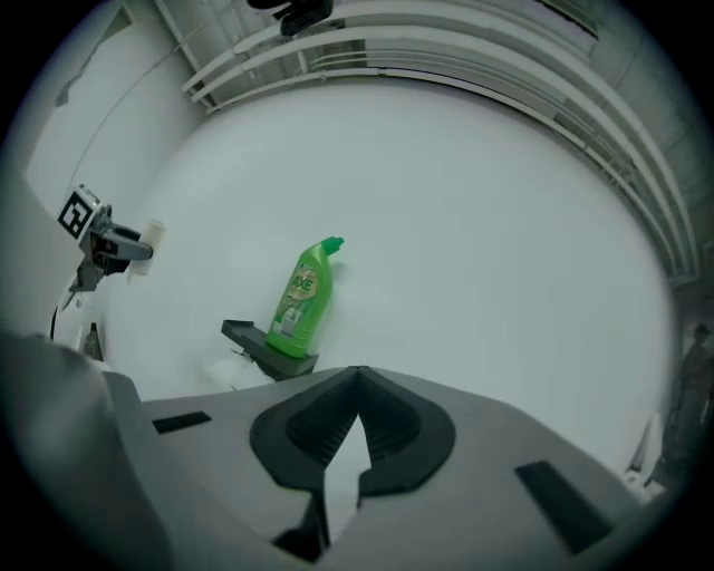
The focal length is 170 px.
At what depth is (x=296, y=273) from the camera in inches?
11.64

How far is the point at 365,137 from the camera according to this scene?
0.463 m

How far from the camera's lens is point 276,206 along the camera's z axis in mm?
413

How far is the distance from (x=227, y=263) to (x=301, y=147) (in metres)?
0.466

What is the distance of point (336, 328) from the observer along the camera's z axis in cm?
31.4

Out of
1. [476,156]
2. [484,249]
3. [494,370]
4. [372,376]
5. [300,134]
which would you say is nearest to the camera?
[372,376]

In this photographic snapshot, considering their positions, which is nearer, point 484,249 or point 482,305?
point 482,305

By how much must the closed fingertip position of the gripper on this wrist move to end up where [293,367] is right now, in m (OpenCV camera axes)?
(-0.087, 0.069, 0.114)

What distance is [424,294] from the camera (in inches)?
12.21

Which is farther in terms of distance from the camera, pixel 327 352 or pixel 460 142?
pixel 460 142

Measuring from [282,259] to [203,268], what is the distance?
288mm

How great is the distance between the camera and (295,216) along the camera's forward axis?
0.395 meters

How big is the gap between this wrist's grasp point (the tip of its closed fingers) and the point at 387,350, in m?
0.207

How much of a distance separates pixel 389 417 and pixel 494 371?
326mm

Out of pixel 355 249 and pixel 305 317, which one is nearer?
pixel 305 317

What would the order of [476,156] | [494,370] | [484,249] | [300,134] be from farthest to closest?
[300,134] → [476,156] → [484,249] → [494,370]

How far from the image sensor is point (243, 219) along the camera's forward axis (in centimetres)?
41.9

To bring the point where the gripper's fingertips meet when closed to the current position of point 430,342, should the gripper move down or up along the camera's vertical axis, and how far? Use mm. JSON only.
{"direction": "down", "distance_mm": 56}

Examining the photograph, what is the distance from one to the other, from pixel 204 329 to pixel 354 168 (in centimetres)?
60.0

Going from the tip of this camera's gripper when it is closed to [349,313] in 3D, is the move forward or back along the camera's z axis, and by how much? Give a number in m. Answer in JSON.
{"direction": "forward", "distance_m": 0.211}

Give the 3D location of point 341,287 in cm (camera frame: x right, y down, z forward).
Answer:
(-3.4, 0.7, 33.4)

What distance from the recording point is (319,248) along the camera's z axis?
303 mm

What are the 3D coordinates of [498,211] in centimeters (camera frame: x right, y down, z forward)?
(35.8, -18.6, 34.0)

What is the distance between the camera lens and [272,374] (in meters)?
0.285

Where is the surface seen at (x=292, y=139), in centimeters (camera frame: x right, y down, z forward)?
(-25.6, -55.9, 51.1)

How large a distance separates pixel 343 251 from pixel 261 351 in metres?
0.244

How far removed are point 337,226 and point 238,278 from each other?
279 millimetres
